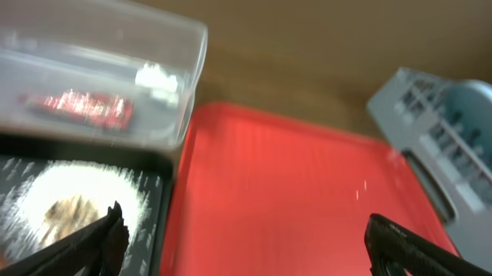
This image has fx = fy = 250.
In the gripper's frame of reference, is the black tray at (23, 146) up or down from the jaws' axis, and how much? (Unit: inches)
2in down
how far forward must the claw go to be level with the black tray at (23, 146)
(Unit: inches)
around 6in
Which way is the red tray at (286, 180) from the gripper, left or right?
right
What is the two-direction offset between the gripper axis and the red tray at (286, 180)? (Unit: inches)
2in right / 6in down
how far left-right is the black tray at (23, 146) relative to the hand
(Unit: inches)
9in left
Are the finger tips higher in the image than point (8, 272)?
yes
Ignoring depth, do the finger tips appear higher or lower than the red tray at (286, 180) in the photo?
lower
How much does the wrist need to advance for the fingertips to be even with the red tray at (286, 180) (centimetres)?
around 23cm
